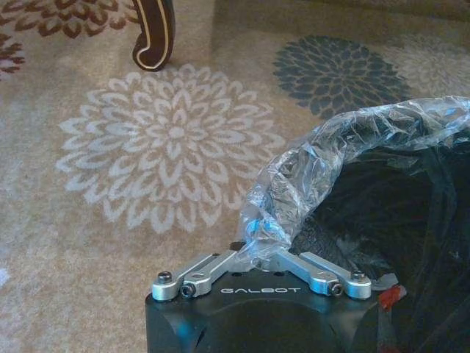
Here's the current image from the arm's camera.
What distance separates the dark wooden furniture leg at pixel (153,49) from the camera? About 65.6cm
